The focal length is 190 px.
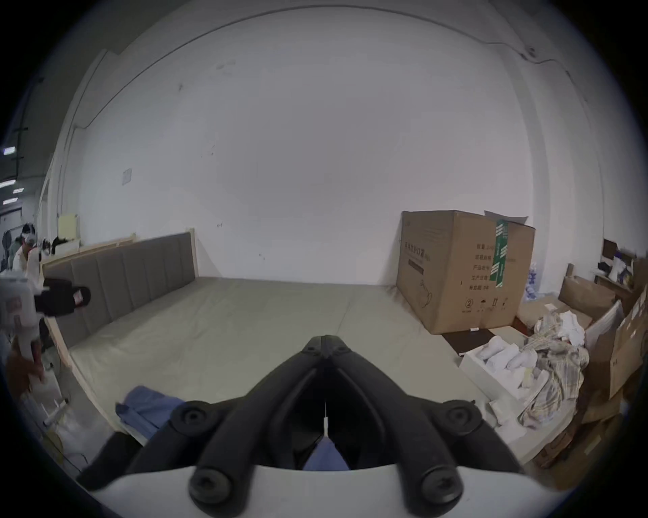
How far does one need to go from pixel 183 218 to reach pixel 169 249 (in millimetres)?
374

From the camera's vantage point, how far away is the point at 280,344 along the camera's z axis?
62.4cm

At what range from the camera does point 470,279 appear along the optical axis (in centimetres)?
60.5

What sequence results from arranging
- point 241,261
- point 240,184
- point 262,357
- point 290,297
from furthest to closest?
1. point 241,261
2. point 240,184
3. point 290,297
4. point 262,357

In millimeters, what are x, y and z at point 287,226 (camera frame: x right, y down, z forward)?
(-241, -213, 1228)

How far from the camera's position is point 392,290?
3.777ft

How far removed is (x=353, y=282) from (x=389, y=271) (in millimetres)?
258

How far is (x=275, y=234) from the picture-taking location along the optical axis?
1244 mm

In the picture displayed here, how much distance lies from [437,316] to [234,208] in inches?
53.25

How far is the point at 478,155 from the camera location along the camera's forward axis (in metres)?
0.978

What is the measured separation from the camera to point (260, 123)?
1.079 meters

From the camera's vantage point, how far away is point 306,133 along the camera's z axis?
1081 millimetres

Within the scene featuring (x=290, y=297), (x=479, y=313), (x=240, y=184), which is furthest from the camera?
(x=240, y=184)

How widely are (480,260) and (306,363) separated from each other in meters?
0.796

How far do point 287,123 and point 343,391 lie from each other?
142.2 cm

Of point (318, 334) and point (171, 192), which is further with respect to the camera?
point (171, 192)

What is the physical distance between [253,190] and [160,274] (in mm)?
832

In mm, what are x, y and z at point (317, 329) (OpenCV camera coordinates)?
(-25, 281, 728)

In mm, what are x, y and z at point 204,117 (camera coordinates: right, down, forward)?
(-959, -1139, 1065)

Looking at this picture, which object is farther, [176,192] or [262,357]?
[176,192]

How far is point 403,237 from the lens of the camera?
113.4 centimetres

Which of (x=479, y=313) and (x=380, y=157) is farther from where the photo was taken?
(x=380, y=157)

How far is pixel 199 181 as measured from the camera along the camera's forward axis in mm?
1186
